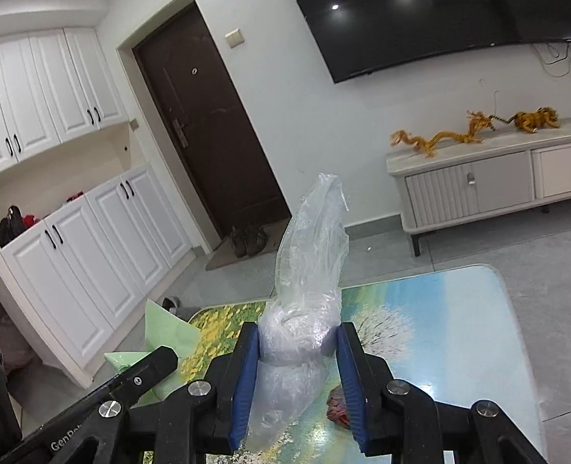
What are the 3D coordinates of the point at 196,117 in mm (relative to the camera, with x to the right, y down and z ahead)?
(-723, -933, 2252)

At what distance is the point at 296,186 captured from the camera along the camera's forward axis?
64.08 inches

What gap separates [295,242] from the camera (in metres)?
0.124

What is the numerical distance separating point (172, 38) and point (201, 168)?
1179mm

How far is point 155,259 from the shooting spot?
214.0 centimetres

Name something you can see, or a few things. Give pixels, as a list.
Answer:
- clear plastic bag (310, 287)
- red wrapper (339, 409)

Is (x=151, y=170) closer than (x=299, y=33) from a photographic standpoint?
No

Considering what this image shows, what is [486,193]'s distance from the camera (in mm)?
1038

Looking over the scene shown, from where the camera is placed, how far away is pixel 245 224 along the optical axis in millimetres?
2260

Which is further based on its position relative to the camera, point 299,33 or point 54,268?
point 54,268

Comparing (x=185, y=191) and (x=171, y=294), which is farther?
(x=185, y=191)

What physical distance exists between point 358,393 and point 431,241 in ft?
4.614

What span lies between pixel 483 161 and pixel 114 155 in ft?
8.536

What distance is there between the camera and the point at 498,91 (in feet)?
3.434

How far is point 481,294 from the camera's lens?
1.096 feet

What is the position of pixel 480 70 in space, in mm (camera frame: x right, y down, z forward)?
(889, -780, 1038)

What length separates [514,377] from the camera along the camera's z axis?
213 millimetres

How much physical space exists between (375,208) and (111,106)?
2.123 meters
